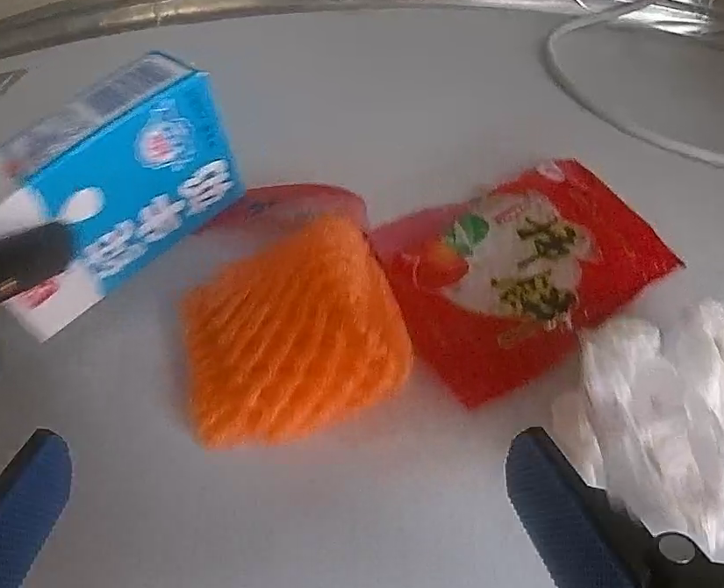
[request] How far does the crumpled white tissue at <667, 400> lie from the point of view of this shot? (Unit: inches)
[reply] 4.9 in
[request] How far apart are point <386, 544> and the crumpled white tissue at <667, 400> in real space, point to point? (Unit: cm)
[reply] 8.7 cm
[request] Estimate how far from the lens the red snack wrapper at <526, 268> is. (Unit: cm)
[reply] 18.9 cm
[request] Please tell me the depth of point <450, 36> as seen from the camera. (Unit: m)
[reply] 0.309 m
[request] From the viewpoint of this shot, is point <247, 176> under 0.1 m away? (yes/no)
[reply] no
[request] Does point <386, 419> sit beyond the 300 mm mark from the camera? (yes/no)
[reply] no
